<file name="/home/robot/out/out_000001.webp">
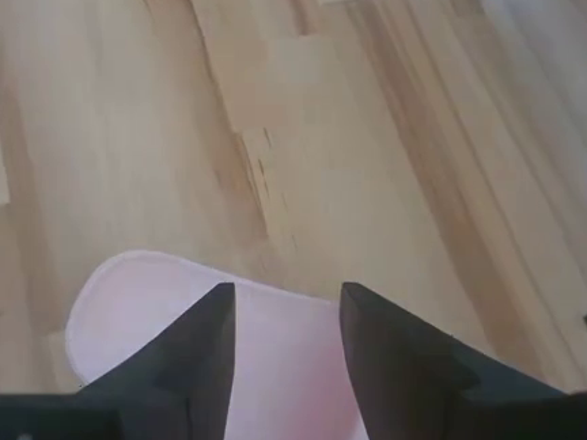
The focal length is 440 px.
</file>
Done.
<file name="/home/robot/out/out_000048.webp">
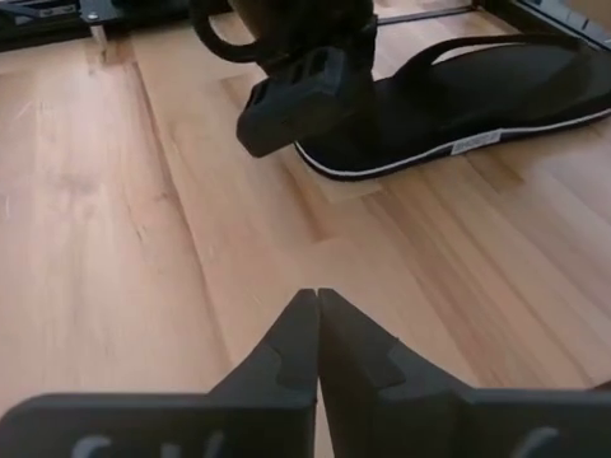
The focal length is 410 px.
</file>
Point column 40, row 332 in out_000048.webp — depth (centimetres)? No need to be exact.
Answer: I'd estimate 21cm.
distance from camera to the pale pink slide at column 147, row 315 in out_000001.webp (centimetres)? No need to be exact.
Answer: It's 21cm away.
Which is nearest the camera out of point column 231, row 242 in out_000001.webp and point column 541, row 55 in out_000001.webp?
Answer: Closer: point column 231, row 242 in out_000001.webp
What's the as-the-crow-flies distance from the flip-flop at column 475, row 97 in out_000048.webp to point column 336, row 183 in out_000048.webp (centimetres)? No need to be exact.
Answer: I get 13cm.
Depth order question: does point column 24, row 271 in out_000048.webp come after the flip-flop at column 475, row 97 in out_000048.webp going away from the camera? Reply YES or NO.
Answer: NO.
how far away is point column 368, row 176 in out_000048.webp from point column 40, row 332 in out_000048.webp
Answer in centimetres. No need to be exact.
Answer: 22cm
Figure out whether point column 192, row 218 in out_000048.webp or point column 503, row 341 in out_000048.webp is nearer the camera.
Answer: Point column 503, row 341 in out_000048.webp is nearer the lens.
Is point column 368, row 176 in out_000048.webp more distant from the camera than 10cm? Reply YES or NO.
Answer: YES.
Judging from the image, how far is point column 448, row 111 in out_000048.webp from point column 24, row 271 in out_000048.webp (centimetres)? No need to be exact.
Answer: Straight line: 30cm.
